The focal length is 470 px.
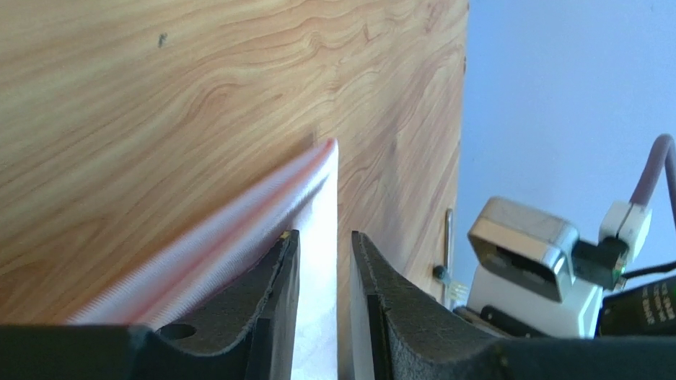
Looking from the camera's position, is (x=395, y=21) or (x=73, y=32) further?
(x=395, y=21)

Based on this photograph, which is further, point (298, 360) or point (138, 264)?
point (298, 360)

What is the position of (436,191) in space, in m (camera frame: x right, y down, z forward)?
(0.091, 0.001, 0.438)

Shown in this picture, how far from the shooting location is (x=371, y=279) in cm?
10.3

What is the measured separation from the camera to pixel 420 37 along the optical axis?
0.300 metres

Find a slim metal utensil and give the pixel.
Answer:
(448, 243)

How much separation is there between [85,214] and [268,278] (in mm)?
38

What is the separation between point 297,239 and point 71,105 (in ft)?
0.244

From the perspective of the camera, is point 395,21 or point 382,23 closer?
point 382,23

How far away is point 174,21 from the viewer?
98 mm

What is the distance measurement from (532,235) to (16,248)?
0.184 m

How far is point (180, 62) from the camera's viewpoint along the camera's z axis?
10.1cm

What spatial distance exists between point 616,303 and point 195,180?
0.830 ft

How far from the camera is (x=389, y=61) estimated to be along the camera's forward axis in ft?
0.809

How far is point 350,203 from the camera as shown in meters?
0.220

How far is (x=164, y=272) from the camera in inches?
4.17

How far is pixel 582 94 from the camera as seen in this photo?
1.732ft

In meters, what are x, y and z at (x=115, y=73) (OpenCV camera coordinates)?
(-0.042, -0.022, 0.086)
